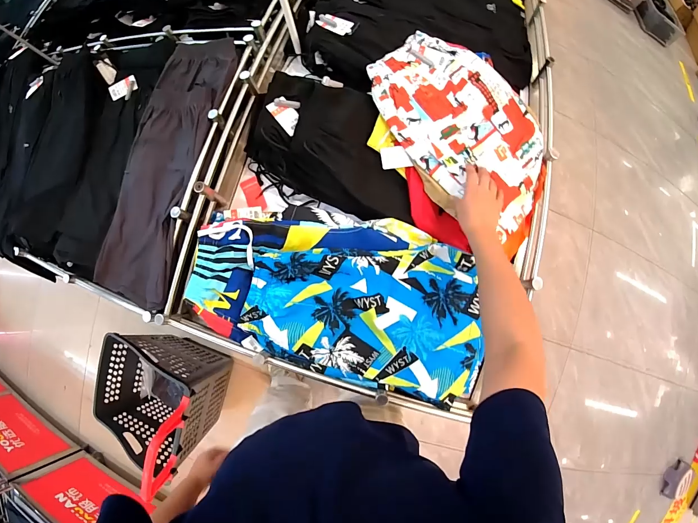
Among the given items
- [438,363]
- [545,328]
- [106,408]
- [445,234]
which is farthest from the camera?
[545,328]

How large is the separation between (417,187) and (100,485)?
1.82 metres

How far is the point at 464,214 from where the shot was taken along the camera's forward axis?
0.60 metres

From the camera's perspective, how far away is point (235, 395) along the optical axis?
133.6cm

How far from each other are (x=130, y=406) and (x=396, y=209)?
4.063ft

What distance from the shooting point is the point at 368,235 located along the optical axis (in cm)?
67.1

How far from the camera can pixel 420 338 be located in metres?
0.65

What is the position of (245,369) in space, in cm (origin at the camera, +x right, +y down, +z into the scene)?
(-42.4, 45.1, 135.2)

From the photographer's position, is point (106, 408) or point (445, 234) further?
point (106, 408)

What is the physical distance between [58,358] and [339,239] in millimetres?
1823

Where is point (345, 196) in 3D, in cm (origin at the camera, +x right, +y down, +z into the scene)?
(-0.6, -13.6, 72.0)

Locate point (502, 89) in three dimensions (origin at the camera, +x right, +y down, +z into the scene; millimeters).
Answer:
(340, -366, 624)

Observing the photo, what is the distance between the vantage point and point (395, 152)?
2.299 ft

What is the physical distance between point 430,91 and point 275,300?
0.54 meters

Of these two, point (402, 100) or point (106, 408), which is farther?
point (106, 408)

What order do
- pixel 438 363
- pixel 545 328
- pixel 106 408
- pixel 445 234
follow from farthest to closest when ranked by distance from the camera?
pixel 545 328 → pixel 106 408 → pixel 445 234 → pixel 438 363

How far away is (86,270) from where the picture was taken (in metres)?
0.69

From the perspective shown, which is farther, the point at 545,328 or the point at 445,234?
the point at 545,328

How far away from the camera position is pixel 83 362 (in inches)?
55.71

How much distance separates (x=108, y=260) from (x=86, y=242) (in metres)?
0.08

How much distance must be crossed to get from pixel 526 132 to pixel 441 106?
7.87 inches

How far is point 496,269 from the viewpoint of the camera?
0.48 metres

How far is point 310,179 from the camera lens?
71.6 cm
